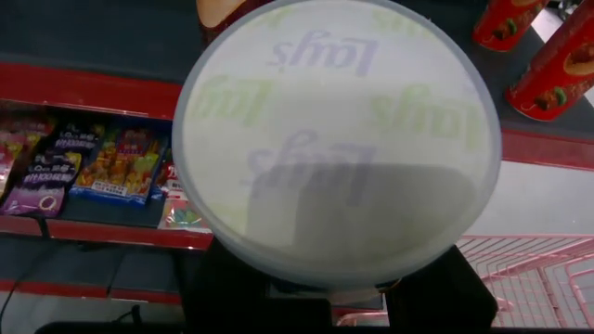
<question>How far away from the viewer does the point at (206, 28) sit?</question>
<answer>27.5 cm.</answer>
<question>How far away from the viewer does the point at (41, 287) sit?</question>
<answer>95.1 cm.</answer>
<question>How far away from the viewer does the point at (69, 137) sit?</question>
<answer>75.2 cm.</answer>
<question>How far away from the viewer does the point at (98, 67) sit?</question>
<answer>32.8 cm.</answer>
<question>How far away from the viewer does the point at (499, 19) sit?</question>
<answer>44.1 cm.</answer>
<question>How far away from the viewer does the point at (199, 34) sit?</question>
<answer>38.4 cm.</answer>
